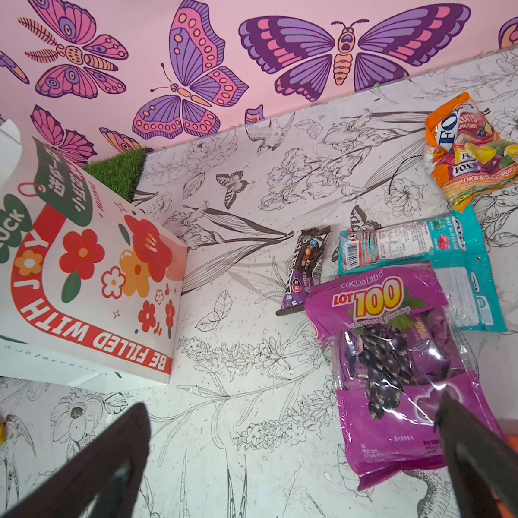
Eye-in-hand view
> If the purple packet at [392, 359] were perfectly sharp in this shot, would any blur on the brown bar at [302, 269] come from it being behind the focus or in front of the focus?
behind the focus
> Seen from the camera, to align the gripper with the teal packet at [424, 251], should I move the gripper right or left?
right
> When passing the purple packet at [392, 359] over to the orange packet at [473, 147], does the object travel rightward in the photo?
yes
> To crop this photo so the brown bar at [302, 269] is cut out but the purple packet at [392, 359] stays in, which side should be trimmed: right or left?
left
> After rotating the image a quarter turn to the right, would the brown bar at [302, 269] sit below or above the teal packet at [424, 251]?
above
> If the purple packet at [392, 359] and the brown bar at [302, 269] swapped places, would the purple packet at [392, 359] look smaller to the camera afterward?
yes
